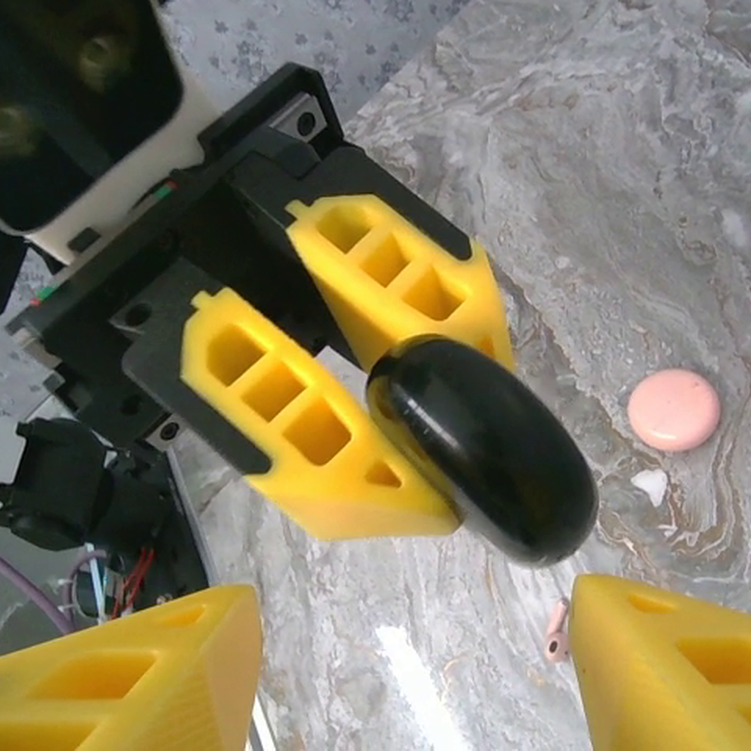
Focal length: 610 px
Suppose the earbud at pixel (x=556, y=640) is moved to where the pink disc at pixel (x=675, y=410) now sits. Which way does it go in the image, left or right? right
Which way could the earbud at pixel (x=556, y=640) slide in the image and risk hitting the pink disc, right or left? right
